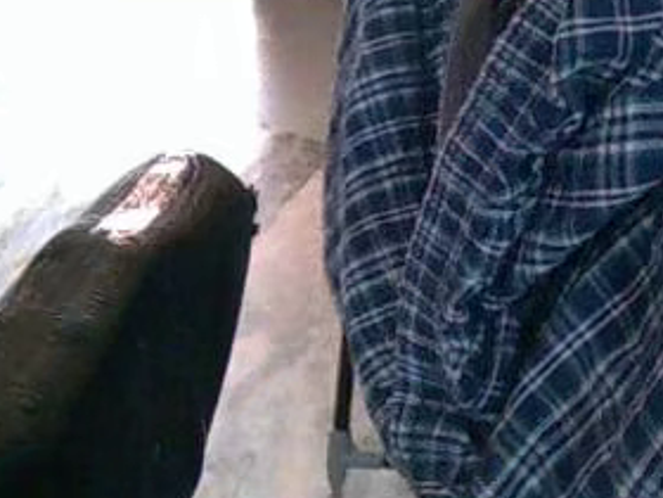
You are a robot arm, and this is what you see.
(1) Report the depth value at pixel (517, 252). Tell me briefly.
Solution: The estimated depth of pixel (517, 252) from the camera is 33.3 cm.
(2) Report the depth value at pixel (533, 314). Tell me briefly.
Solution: The estimated depth of pixel (533, 314) from the camera is 34.1 cm.
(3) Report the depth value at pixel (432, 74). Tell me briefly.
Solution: The estimated depth of pixel (432, 74) from the camera is 42.5 cm.
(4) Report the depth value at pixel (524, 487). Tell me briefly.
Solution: The estimated depth of pixel (524, 487) from the camera is 34.8 cm.
